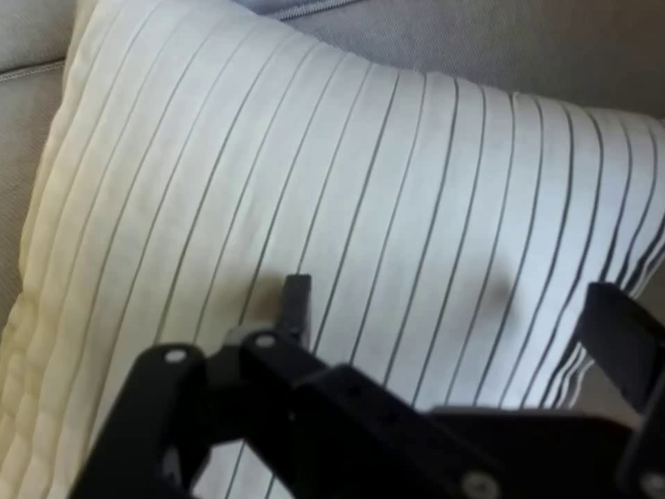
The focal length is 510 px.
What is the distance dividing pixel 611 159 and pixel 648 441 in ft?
0.46

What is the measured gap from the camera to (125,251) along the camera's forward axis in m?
0.18

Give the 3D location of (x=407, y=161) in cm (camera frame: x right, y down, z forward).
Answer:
(2.7, -3.1, 18.0)

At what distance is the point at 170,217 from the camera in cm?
18.1

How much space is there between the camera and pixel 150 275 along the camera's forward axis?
0.18m

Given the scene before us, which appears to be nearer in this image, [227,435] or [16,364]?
[227,435]

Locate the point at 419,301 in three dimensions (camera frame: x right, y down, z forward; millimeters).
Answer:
(30, 18, 173)

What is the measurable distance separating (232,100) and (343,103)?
41mm

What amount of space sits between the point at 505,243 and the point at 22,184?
0.29 m

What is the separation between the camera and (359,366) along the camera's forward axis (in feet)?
0.56

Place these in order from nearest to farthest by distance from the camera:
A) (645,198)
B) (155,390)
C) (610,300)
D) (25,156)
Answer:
(155,390) → (610,300) → (645,198) → (25,156)

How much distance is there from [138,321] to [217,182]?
5.7cm

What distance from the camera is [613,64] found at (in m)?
0.31

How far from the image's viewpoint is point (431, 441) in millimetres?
76

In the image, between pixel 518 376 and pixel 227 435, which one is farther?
pixel 518 376

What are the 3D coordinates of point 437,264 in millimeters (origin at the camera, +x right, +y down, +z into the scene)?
(36, 5, 174)

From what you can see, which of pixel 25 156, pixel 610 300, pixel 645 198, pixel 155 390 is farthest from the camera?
pixel 25 156

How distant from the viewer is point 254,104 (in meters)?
0.19

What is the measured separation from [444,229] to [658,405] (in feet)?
0.31

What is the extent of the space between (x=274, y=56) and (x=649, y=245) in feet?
0.53

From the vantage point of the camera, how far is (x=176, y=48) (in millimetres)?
196

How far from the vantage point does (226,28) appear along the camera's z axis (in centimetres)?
20.3
